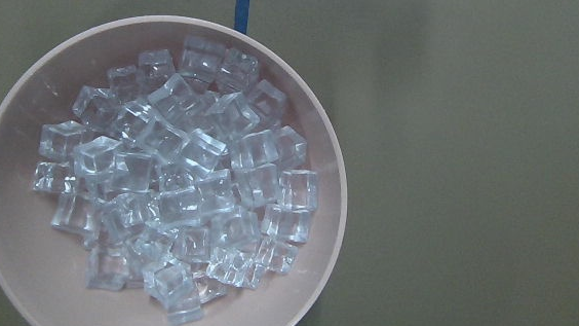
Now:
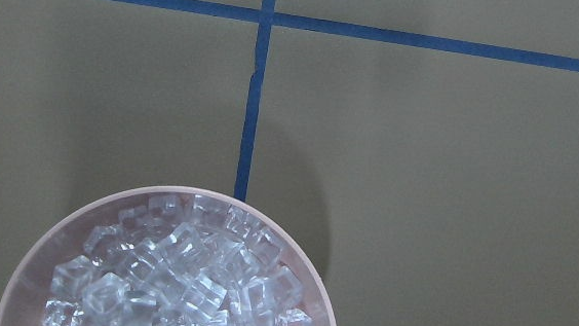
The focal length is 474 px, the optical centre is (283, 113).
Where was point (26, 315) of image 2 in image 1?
[14, 172]
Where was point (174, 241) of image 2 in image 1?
[167, 94]
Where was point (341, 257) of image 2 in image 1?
[346, 126]
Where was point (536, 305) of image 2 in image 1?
[554, 171]
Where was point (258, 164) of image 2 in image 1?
[254, 31]
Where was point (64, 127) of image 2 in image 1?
out of view
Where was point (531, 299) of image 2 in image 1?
[548, 164]
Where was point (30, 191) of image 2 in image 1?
[16, 69]
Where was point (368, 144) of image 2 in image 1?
[370, 5]
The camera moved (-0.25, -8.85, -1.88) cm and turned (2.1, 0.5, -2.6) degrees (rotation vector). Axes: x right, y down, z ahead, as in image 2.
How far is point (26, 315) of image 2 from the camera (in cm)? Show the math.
Match in image 1: (14, 172)
Lens distortion: small
With the camera's turn undone = (14, 172) rotated by (-2.1, -0.5, 2.6) degrees = (4, 178)
Disparity in y = 178 - 315 = -137 px
Pixels from centre = 178 - 113 = 65 px
Depth = (focal length * move down - pixels from centre * move ahead) / disparity = (474 * (-8.85) - 65 * (-1.88)) / (-137) = (-4194.9 - (-122.2)) / (-137) = -4072.7 / (-137) = 29.7 cm
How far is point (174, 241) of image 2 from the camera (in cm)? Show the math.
Match in image 1: (167, 94)
Lens distortion: small
With the camera's turn undone = (167, 94) rotated by (-2.1, -0.5, 2.6) degrees = (163, 106)
Disparity in y = 106 - 241 = -135 px
Pixels from centre = 106 - 113 = -7 px
Depth = (focal length * move down - pixels from centre * move ahead) / disparity = (474 * (-8.85) - (-7) * (-1.88)) / (-135) = (-4194.9 - 13.16) / (-135) = -4208.06 / (-135) = 31.2 cm
